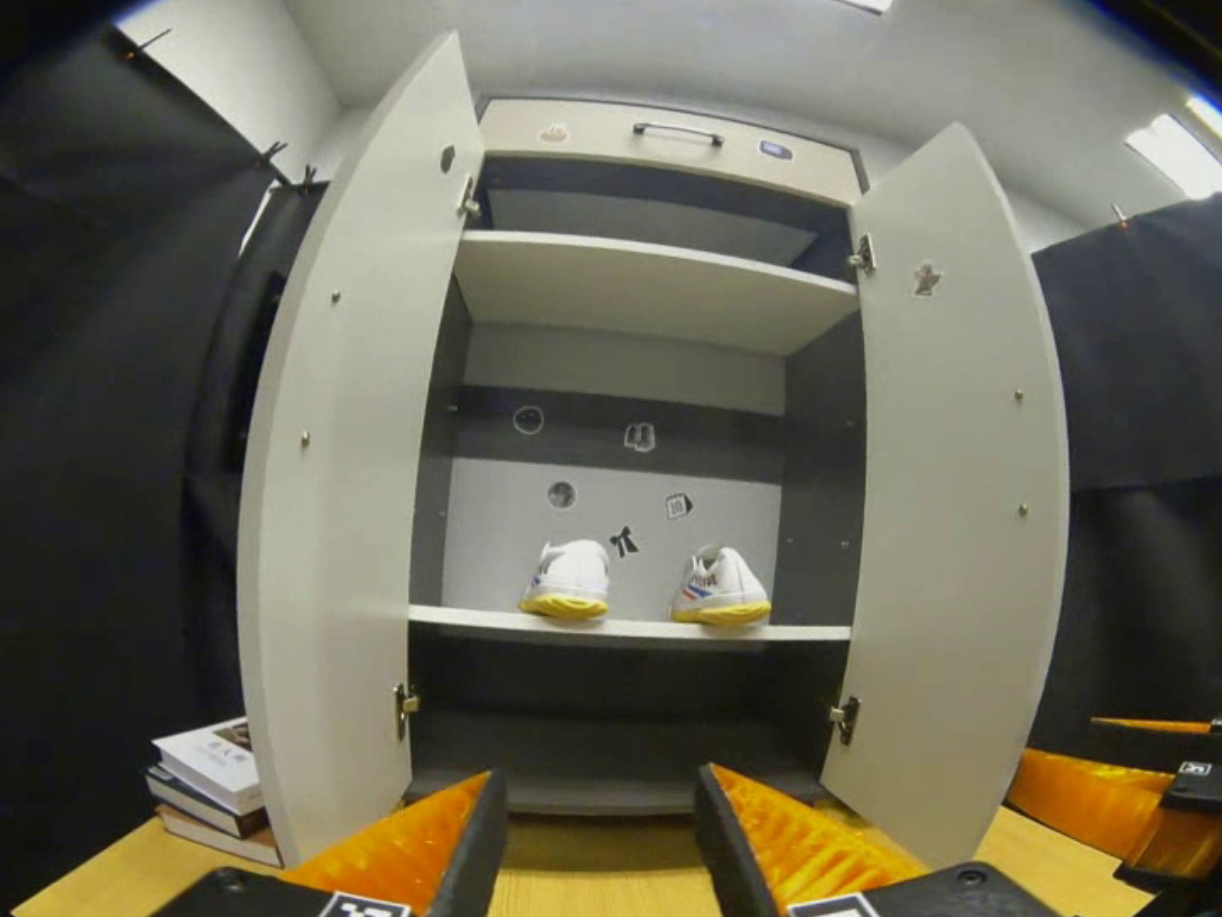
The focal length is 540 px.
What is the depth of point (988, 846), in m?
0.414
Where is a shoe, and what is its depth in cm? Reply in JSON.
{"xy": [723, 598], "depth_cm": 46.4}
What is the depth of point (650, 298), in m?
0.607
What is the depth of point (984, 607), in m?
0.324
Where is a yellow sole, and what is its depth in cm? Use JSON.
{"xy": [557, 607], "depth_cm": 46.5}
